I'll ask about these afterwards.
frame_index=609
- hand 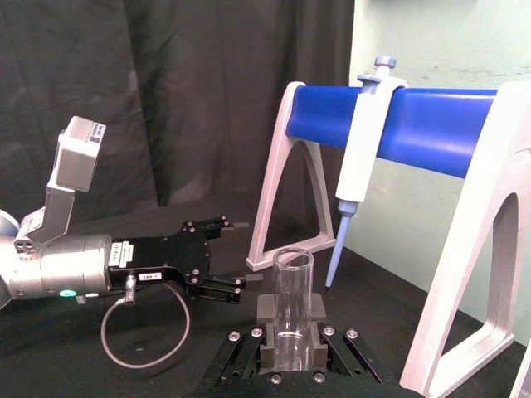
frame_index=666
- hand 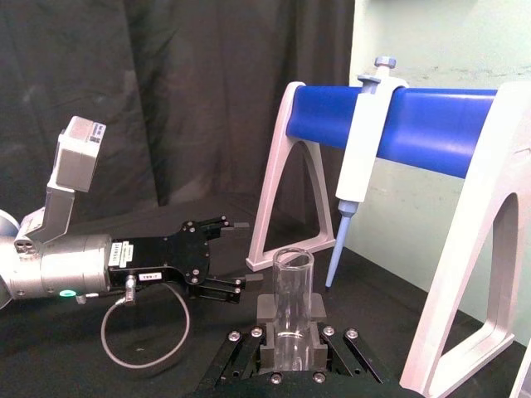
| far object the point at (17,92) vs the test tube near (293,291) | point at (17,92) |
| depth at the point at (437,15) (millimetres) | 623 |
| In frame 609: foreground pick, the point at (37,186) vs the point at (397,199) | point at (37,186) |
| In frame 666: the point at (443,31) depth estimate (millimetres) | 619 |
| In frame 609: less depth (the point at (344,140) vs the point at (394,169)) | point at (344,140) |
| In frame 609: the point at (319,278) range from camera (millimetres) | 492 |
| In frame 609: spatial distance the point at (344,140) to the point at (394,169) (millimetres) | 477 |
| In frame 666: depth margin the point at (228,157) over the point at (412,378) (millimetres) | 520 |
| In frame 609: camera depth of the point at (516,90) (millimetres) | 223 |
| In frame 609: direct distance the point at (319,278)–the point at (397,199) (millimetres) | 405 |
